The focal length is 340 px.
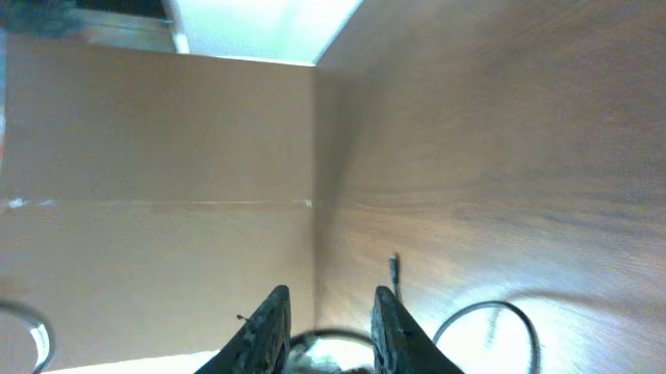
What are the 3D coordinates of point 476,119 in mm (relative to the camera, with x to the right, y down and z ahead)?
(162, -73, 374)

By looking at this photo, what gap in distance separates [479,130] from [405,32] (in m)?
0.235

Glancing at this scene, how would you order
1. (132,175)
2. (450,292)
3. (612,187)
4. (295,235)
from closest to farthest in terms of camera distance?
(612,187), (450,292), (132,175), (295,235)

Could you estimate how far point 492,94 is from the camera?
1.153 feet

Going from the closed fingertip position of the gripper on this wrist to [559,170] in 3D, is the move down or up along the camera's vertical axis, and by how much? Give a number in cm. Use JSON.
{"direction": "up", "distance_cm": 4.7}

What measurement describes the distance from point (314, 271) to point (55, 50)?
88.3 cm

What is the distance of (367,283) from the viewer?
64.9cm

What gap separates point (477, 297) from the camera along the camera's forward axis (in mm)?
372

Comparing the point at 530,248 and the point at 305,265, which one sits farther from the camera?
the point at 305,265

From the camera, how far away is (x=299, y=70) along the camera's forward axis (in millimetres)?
1026

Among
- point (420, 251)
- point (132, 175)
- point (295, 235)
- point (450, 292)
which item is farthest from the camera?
point (295, 235)

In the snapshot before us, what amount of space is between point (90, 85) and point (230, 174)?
16.06 inches

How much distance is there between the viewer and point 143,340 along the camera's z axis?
0.862m

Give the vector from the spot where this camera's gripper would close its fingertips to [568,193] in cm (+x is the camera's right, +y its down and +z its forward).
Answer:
(19.4, -2.8, 17.8)

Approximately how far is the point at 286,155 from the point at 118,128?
44.2cm

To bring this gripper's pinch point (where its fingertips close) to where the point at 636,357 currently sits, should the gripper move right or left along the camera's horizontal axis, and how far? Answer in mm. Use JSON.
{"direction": "right", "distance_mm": 208}

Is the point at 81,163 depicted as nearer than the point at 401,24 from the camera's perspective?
No

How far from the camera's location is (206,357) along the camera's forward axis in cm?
90.3

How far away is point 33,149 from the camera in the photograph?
80.4 cm

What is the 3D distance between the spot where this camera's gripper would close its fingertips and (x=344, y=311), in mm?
713

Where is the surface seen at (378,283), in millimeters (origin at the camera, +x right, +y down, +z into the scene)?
(85, 175, 605)

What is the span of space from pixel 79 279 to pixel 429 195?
859mm

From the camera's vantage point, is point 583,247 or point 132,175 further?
point 132,175

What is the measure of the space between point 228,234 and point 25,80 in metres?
0.610

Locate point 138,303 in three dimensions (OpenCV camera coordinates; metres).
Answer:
(-0.491, 0.305, 0.861)

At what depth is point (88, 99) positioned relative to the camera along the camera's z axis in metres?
0.844

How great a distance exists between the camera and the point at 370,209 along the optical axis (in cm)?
63.5
